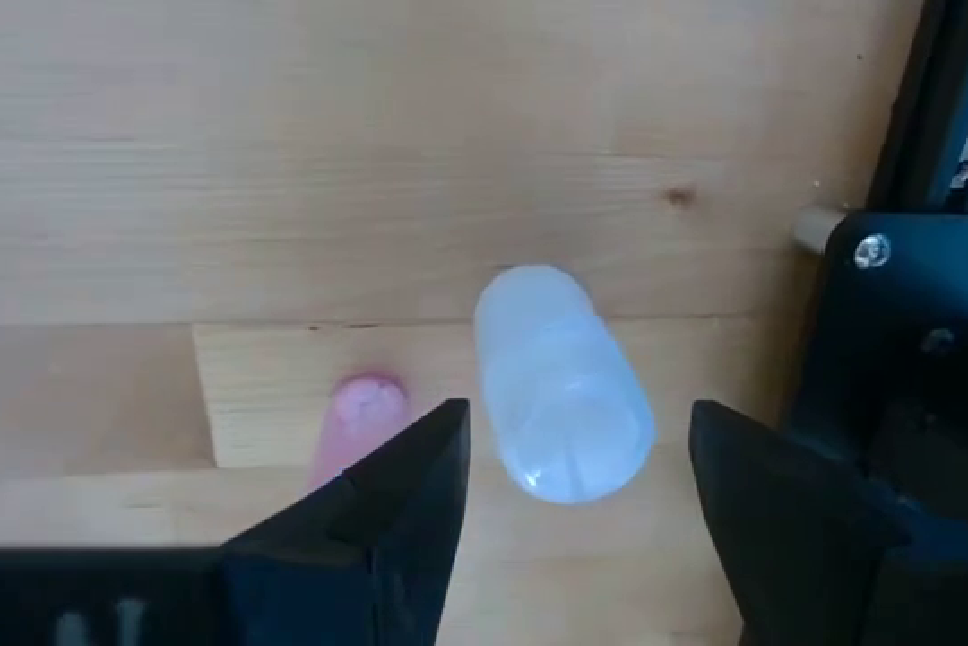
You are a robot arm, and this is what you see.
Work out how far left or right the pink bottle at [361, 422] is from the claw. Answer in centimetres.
Left 6.2 cm
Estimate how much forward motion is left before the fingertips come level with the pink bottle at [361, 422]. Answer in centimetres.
5.5 cm
